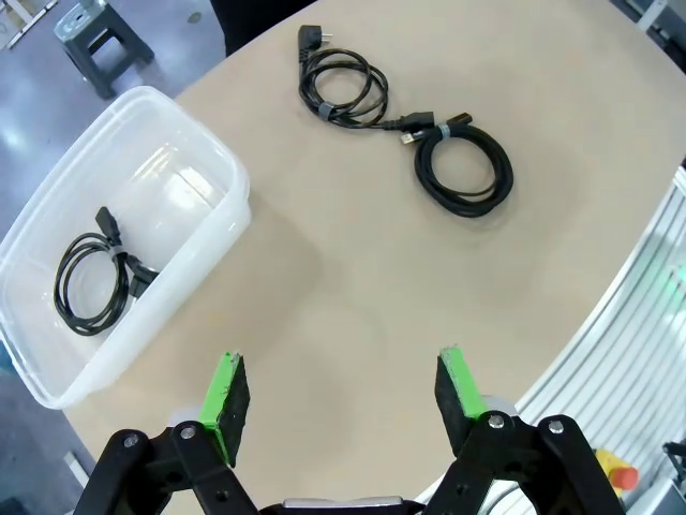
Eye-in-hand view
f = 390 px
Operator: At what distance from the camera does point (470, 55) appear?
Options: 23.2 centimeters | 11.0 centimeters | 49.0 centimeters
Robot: 49.0 centimeters
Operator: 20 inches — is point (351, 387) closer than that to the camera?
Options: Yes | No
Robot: Yes
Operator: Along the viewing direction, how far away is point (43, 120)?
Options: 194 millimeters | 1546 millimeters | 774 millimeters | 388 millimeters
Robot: 1546 millimeters
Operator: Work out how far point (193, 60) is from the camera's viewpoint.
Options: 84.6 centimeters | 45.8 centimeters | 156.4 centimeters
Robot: 156.4 centimeters
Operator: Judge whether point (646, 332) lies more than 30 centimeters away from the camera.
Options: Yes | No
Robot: Yes
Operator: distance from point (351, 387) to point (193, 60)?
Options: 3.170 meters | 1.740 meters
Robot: 1.740 meters
